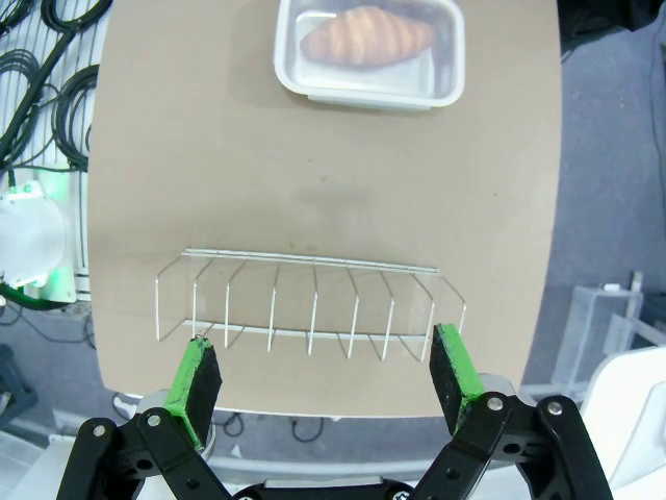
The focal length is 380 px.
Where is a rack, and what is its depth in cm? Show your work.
Location: (346, 301)
Edges: (306, 351), (313, 256)
Size in the image = sqrt((313 - 306)^2 + (351 - 256)^2) = 95 px
True size: about 11.5 cm
Distance from the camera = focal length * true size / size in the image = 380 * 11.5 / 95 = 46.0 cm
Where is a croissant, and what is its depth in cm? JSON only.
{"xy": [366, 35], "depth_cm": 34.0}
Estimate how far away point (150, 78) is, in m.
0.390
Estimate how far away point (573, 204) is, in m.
1.356
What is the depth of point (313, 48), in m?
0.366
